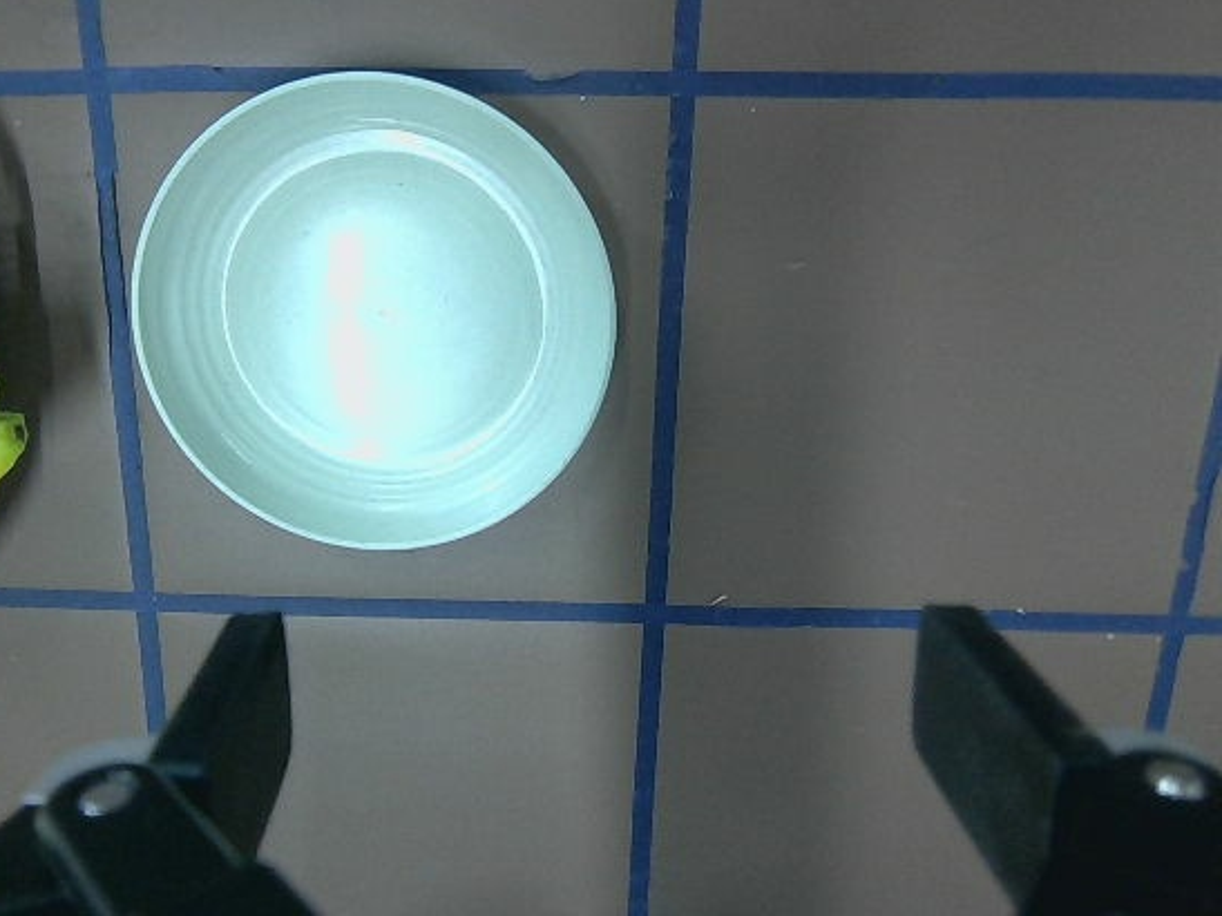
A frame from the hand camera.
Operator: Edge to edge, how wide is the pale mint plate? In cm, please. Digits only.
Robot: 19.5
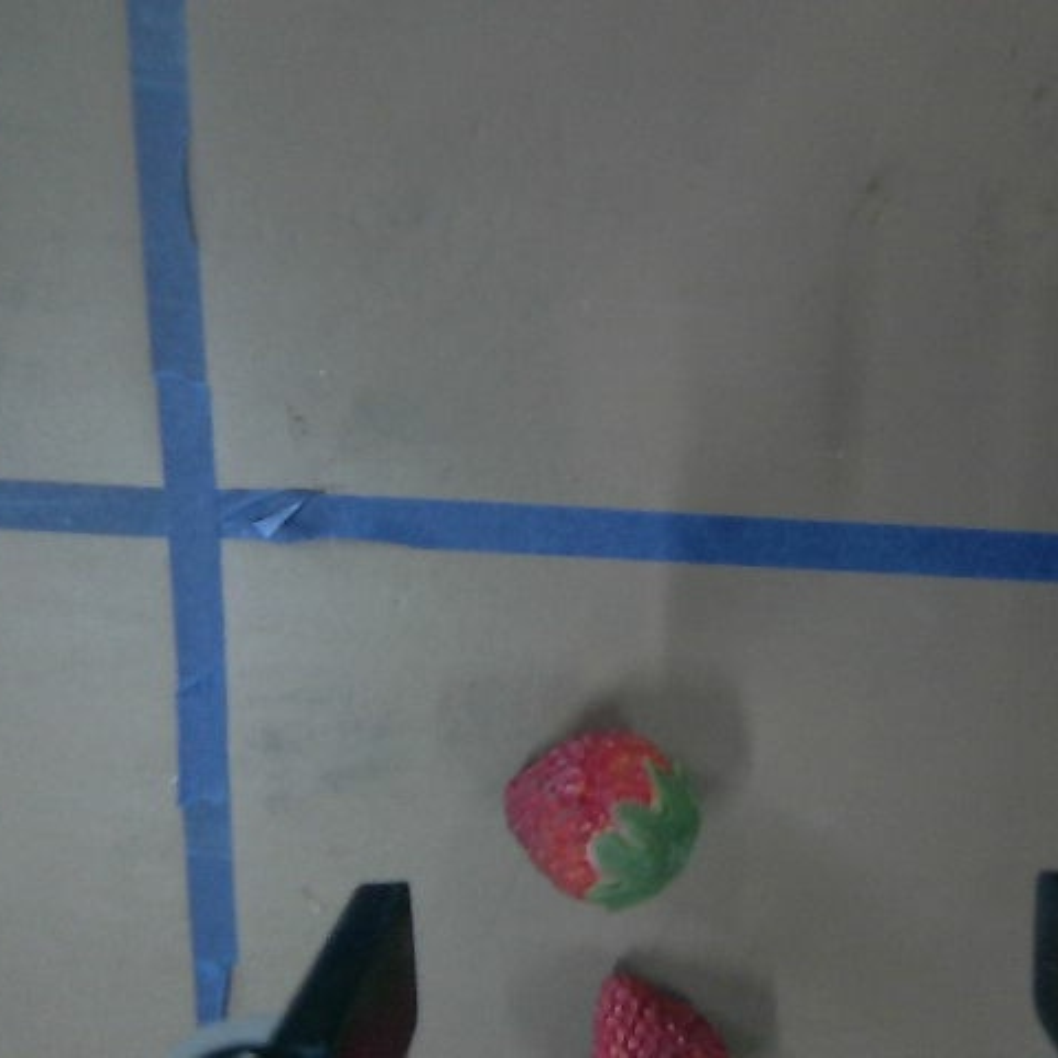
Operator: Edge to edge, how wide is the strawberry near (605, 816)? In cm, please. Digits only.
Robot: 3.1
